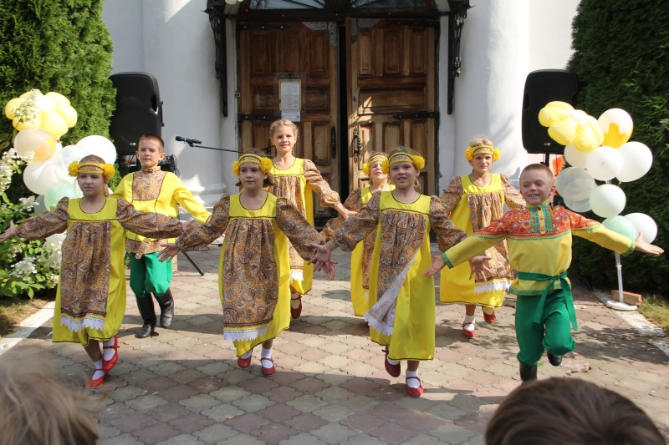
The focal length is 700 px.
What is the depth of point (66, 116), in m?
6.035
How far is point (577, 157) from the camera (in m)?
5.926
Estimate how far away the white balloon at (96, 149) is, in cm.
619.5
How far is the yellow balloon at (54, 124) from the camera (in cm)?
584.0
